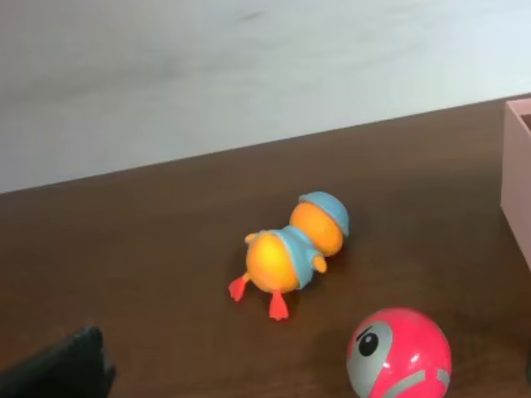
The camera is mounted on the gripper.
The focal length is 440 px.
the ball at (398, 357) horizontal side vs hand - Right
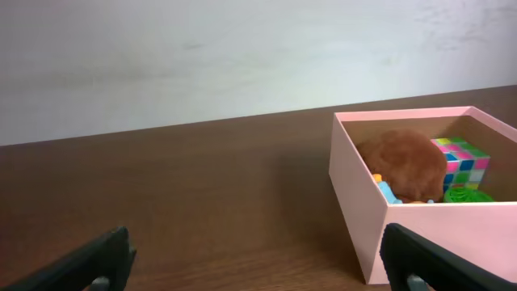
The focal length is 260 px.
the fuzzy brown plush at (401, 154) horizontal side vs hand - Right
